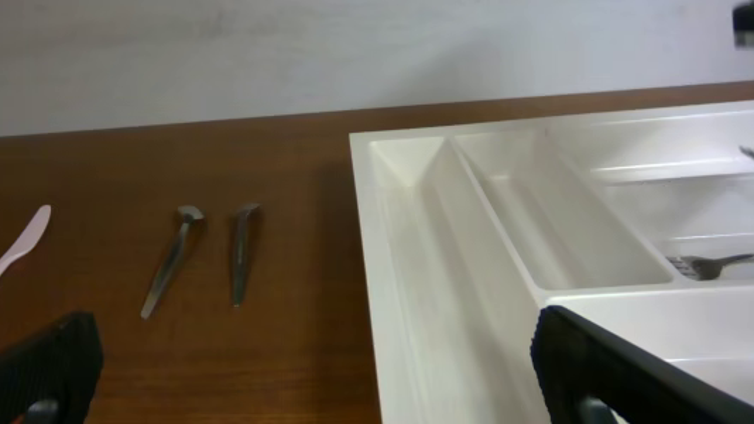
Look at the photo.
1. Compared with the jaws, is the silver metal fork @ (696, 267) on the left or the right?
I'm going with right.
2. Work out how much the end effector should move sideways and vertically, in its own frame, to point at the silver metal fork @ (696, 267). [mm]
You'd move 268mm right and 132mm down.
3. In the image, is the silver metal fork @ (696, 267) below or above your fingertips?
The silver metal fork @ (696, 267) appears above the fingertips in the image.
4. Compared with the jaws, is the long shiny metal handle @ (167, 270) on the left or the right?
I'm going with left.
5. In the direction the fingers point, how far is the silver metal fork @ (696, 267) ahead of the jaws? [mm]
Approximately 190mm.
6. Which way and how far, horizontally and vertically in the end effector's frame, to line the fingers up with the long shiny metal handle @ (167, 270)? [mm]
It's 124mm left and 163mm down.
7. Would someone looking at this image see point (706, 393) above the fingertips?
No.
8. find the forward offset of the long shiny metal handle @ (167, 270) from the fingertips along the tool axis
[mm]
Still 226mm.
